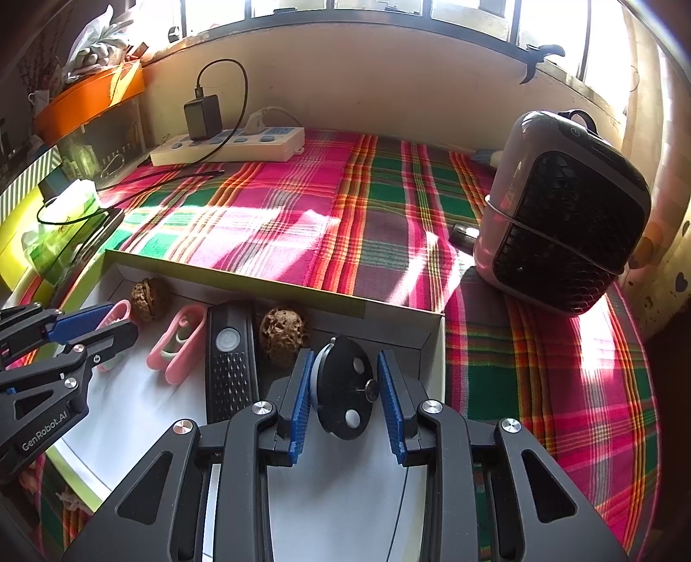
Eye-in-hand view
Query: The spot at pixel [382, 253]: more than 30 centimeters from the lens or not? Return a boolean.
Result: false
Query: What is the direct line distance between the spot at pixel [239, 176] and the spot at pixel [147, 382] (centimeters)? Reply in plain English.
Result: The distance of the spot at pixel [239, 176] from the spot at pixel [147, 382] is about 24.1 centimeters.
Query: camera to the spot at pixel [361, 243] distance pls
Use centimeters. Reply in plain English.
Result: Seen from the camera, the spot at pixel [361, 243] lies at a depth of 20.2 centimeters.
